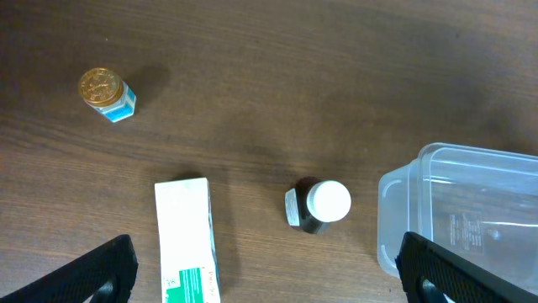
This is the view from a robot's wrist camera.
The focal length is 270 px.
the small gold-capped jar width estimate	3.9 cm.
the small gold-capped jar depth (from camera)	26.5 cm.
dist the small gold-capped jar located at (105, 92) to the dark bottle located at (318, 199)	22.7 cm.
